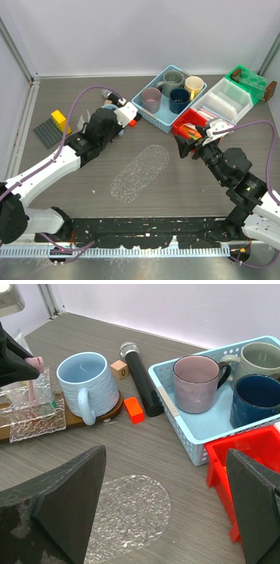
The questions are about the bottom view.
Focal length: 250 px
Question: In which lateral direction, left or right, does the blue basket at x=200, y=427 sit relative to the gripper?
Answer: right

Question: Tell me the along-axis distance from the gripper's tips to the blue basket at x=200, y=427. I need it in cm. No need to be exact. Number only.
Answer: 23

